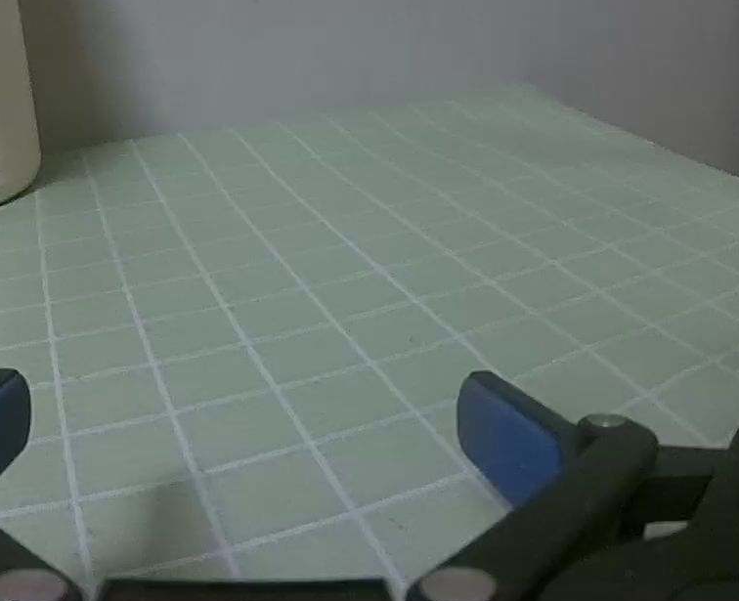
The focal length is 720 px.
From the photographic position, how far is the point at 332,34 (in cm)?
58.3

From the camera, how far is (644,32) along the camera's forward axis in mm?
727

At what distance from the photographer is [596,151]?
495mm

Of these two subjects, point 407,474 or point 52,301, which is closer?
point 407,474

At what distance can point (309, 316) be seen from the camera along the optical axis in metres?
0.303

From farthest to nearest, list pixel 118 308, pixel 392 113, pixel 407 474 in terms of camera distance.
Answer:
pixel 392 113 > pixel 118 308 > pixel 407 474

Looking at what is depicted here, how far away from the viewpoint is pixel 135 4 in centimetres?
50.5

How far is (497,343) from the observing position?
0.925 feet

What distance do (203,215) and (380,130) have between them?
199mm

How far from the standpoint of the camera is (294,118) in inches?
23.11

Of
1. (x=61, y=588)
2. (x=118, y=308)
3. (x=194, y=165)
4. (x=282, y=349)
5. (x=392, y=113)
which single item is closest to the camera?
(x=61, y=588)

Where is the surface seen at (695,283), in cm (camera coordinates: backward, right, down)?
(-31.7, 15.3, -0.4)

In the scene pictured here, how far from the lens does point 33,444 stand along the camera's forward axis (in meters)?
0.222

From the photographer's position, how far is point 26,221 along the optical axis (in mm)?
390

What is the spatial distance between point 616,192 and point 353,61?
0.915 ft

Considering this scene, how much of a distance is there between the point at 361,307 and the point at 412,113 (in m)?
0.327

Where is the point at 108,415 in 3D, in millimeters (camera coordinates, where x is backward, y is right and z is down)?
(-239, -89, 42)

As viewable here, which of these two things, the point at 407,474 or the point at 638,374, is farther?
the point at 638,374

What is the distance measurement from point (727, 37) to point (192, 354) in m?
0.809

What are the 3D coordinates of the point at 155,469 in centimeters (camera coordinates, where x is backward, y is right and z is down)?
(-21.6, -6.5, 5.4)

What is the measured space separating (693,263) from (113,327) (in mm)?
272

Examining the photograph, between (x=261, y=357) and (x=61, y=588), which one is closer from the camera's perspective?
(x=61, y=588)

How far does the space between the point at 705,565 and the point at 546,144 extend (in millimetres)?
483
